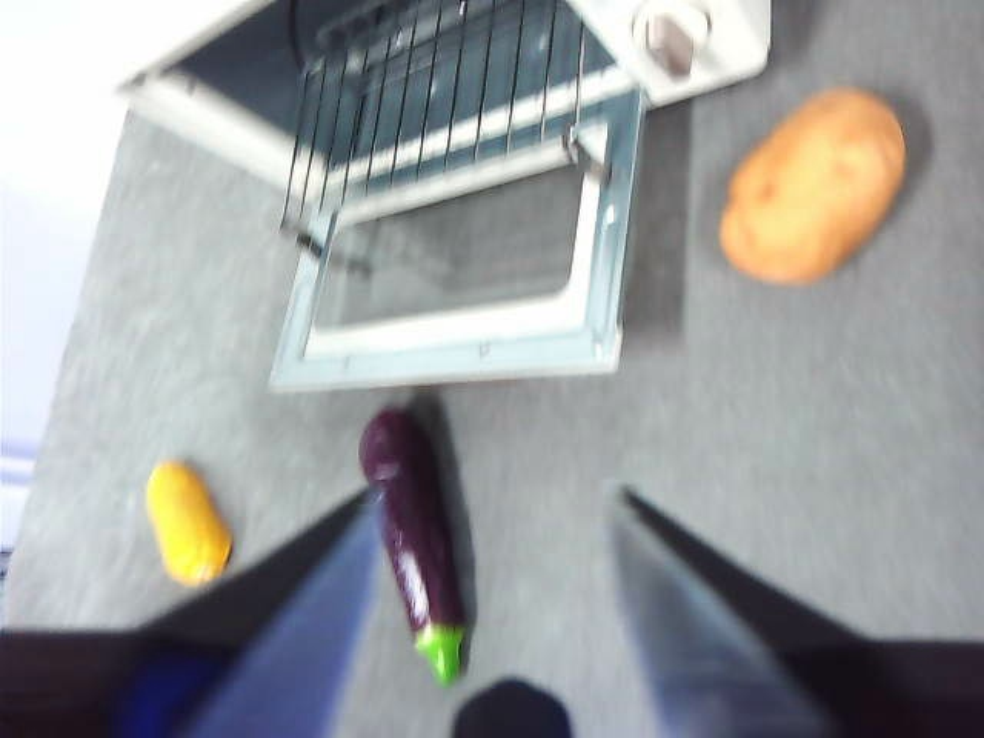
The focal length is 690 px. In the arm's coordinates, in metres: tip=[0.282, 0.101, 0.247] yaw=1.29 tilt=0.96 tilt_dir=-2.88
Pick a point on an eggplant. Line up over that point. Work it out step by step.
Eggplant: at (412, 538)
Going straight down, the gripper lands at: (812, 602)
Error right in the image ≈ -0.216 m
Error up in the image ≈ 0.042 m
Image right, in the arm's axes = (cos(yaw), sin(yaw)) = (cos(1.29), sin(1.29)) = (0.277, 0.961)
Image up, in the arm's axes = (-sin(yaw), cos(yaw)) = (-0.961, 0.277)
Move = error right × image right + error up × image up = -0.216 × (0.277, 0.961) + 0.042 × (-0.961, 0.277) = (-0.100, -0.196) m
Target = tip + move = (0.282, 0.101) + (-0.100, -0.196) = (0.182, -0.095) m
Length of the move = √((-0.100)² + (-0.196)²) = 0.220 m
Already lined up (within 0.02 m)? 0.220 ≥ 0.02, so no
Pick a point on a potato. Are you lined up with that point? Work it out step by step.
Potato: at (812, 186)
Going straight down, the gripper lands at: (812, 602)
Error right in the image ≈ 0.041 m
Error up in the image ≈ 0.167 m
Image right, in the arm's axes = (cos(yaw), sin(yaw)) = (cos(1.29), sin(1.29)) = (0.277, 0.961)
Image up, in the arm's axes = (-sin(yaw), cos(yaw)) = (-0.961, 0.277)
Move = error right × image right + error up × image up = 0.041 × (0.277, 0.961) + 0.167 × (-0.961, 0.277) = (-0.149, 0.086) m
Target = tip + move = (0.282, 0.101) + (-0.149, 0.086) = (0.133, 0.187) m
Length of the move = √((-0.149)² + 0.086²) = 0.172 m
Lined up (within 0.02 m)? 0.172 ≥ 0.02, so no
